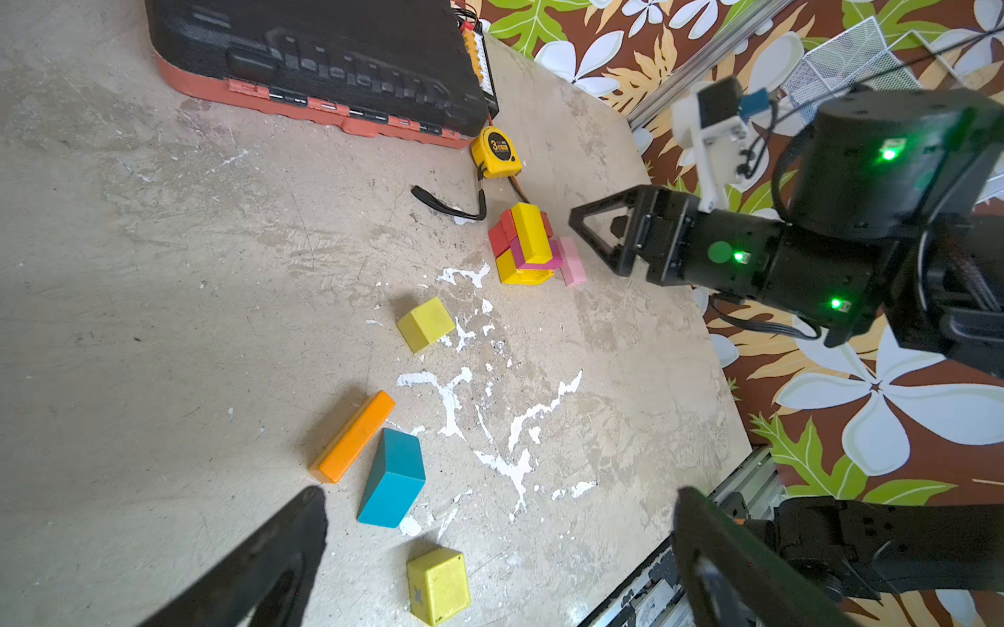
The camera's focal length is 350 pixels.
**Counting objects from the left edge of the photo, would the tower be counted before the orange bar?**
No.

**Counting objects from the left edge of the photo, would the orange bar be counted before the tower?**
Yes.

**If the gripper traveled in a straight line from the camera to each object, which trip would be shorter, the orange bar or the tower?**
The orange bar.

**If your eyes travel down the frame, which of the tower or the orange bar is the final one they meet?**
The orange bar.

